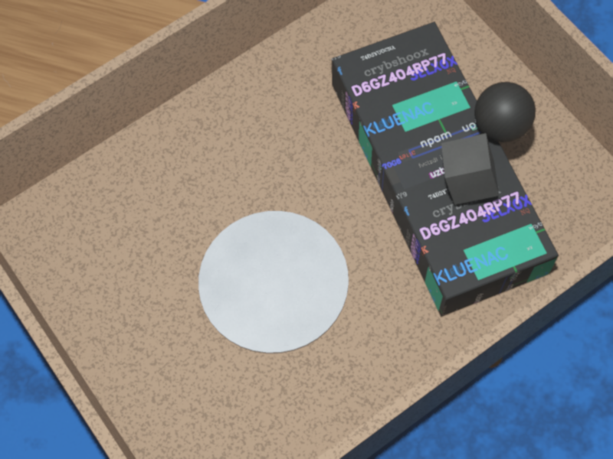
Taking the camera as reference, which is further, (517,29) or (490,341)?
(517,29)

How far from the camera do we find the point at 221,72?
75.5 cm

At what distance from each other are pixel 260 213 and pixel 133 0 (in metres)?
0.209

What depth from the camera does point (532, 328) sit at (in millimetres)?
651

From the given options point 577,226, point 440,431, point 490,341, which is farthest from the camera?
point 577,226

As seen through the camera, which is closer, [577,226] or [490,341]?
[490,341]

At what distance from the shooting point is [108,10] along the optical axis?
782mm

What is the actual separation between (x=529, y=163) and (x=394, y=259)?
0.397 feet

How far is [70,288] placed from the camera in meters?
0.694

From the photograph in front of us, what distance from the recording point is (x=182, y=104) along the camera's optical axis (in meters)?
0.746

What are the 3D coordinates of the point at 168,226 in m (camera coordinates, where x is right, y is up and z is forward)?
(-0.096, 0.002, 0.709)

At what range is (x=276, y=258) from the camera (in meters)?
0.693

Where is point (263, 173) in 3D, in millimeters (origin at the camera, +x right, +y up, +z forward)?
(-30, 40, 722)

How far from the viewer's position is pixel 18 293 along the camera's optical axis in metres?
0.617

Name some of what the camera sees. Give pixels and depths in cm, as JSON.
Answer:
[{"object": "ball", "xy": [505, 112], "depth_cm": 65.2}, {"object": "box", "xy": [404, 157], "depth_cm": 68.1}]

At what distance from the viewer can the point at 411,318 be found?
67.8cm

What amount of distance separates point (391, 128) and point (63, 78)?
252mm

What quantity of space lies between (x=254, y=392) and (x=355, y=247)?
12.1cm
